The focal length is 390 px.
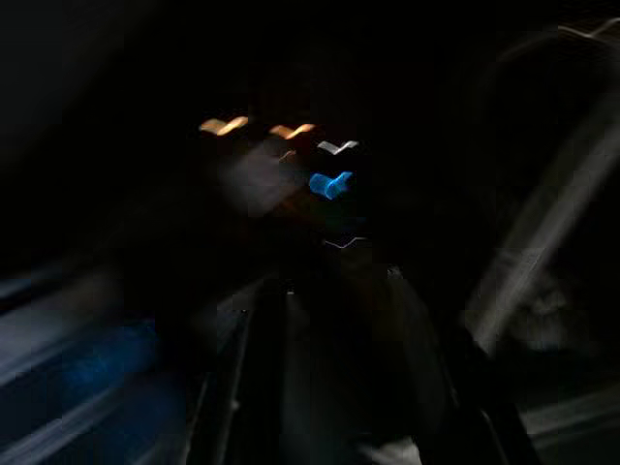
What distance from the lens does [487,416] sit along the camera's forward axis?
6.7cm

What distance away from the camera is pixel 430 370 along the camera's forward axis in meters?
0.08

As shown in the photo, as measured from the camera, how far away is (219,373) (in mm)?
76

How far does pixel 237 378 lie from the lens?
0.245 feet

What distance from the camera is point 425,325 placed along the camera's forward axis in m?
0.09

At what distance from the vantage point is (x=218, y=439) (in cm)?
6.4

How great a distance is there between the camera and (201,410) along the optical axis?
7.0cm

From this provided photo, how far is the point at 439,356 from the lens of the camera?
81 mm

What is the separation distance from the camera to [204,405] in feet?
0.23
